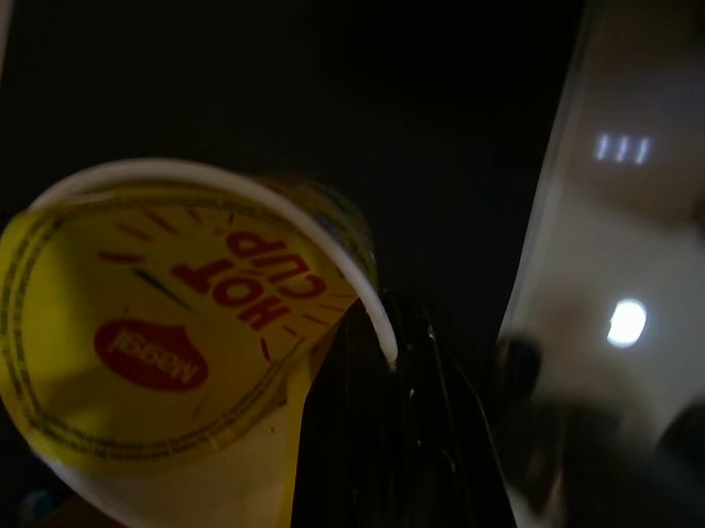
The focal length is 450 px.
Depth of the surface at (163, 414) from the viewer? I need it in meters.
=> 0.119 m
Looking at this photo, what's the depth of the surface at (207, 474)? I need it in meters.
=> 0.117 m
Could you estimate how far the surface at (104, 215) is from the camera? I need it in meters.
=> 0.092 m
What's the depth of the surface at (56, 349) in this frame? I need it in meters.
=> 0.102 m
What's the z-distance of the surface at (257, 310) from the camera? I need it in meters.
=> 0.127 m
